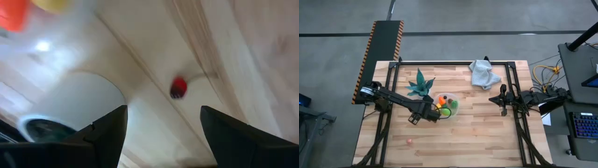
required lateral move for the stem at x=178, y=87: right
the stem at x=178, y=87 approach depth from the fingertips (centimetres): 7
